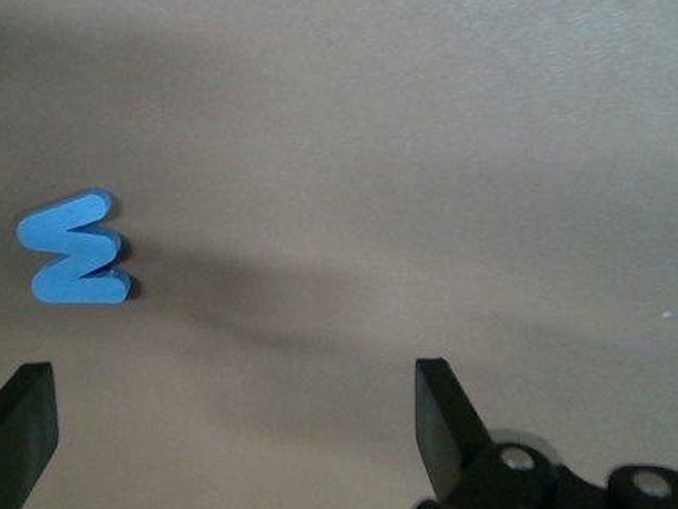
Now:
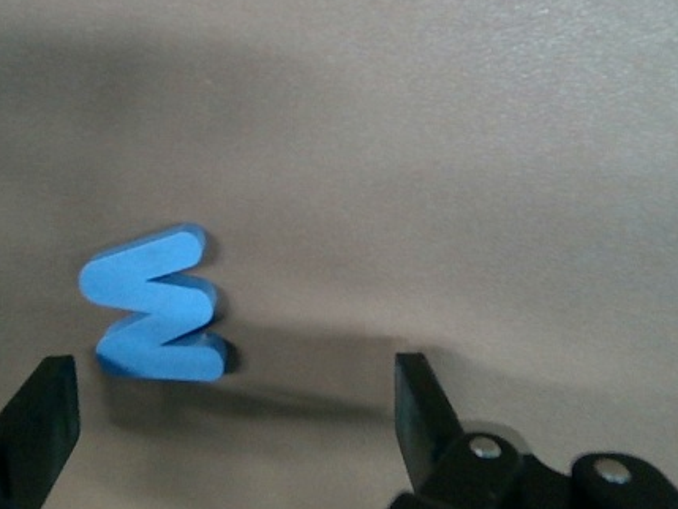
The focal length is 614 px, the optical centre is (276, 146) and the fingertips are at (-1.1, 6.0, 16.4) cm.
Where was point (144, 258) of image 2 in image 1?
[64, 214]
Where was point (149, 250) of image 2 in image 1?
[67, 208]
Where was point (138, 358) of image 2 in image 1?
[62, 288]
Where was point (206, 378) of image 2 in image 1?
[112, 301]
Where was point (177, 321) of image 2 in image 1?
[90, 260]
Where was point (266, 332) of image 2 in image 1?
[160, 268]
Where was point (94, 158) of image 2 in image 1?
[16, 133]
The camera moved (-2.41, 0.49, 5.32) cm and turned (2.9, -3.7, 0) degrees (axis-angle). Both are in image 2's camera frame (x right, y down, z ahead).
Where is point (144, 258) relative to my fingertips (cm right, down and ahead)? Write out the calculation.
Same point in image 1: (64, 214)
Lens distortion: small
Without the rotation = (64, 214) rotated by (-2.9, 3.7, 0) degrees = (106, 244)
Shift in x = 106 - 144 = -38 px
Pixels from centre = 106 - 276 = -170 px
Depth = (focal length × move right - pixels from centre × move ahead) / shift = (614 × (-2.41) - (-170) × 5.32) / (-38) = (-1479.74 - (-904.4)) / (-38) = -575.34 / (-38) = 15.1 cm
Right of the camera = (x - centre x) × depth / focal length = (144 - 276) × 15.1 / 614 = -3.2 cm
Down from the camera = (y - centre y) × depth / focal length = (258 - 146) × 15.1 / 614 = 2.8 cm
Offset = (right, down, depth) - fingertips = (-3.2, 2.8, 15.1) - (-1.1, 6.0, 16.4) = (-2.1, -3.2, -1.3) cm
Between the fingers? no
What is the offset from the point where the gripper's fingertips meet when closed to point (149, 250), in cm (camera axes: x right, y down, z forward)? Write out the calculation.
Same point in image 1: (67, 208)
Lens distortion: small
Without the rotation = (67, 208) rotated by (-2.9, 3.7, 0) degrees = (109, 238)
Shift in x = 109 - 149 = -40 px
Pixels from centre = 109 - 276 = -167 px
Depth = (focal length × move right - pixels from centre × move ahead) / shift = (614 × (-2.41) - (-167) × 5.32) / (-40) = (-1479.74 - (-888.44)) / (-40) = -591.3 / (-40) = 14.8 cm
Right of the camera = (x - centre x) × depth / focal length = (149 - 276) × 14.8 / 614 = -3.1 cm
Down from the camera = (y - centre y) × depth / focal length = (250 - 146) × 14.8 / 614 = 2.5 cm
Offset = (right, down, depth) - fingertips = (-3.1, 2.5, 14.8) - (-1.1, 6.0, 16.4) = (-2.0, -3.5, -1.6) cm
Between the fingers? no
